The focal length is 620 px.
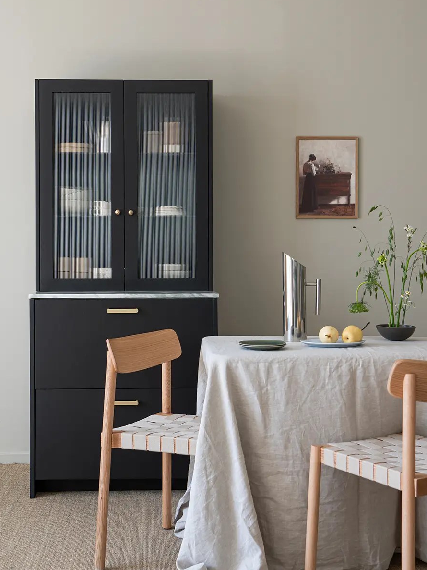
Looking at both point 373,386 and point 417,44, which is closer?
point 373,386

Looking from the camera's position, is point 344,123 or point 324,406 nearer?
point 324,406

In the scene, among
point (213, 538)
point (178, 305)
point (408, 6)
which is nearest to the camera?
point (213, 538)

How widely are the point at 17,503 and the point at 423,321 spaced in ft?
7.20

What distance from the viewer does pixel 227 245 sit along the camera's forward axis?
3.23 metres

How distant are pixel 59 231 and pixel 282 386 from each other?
4.49 ft

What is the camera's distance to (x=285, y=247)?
324 cm

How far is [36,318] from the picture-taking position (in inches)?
107

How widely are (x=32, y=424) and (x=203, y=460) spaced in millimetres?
1111

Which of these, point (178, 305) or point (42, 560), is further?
point (178, 305)

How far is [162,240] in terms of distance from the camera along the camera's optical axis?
2.85 meters

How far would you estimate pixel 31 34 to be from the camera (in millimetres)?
3133

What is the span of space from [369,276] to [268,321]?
38.4 inches

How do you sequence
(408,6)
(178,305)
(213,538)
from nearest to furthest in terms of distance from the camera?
(213,538) → (178,305) → (408,6)

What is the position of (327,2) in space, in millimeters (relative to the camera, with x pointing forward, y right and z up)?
(3206, 583, 1441)

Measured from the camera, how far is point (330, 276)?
3259 mm

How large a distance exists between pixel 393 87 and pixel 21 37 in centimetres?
191

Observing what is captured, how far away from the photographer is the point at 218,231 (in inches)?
127

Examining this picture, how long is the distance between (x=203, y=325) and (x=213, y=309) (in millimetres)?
84

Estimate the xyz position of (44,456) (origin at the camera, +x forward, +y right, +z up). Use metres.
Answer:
(2.73, -0.75, -0.76)

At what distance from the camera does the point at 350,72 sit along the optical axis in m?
3.23

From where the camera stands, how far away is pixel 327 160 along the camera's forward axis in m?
3.22

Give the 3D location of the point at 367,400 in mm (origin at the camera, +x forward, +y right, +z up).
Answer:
(1998, 492, -369)
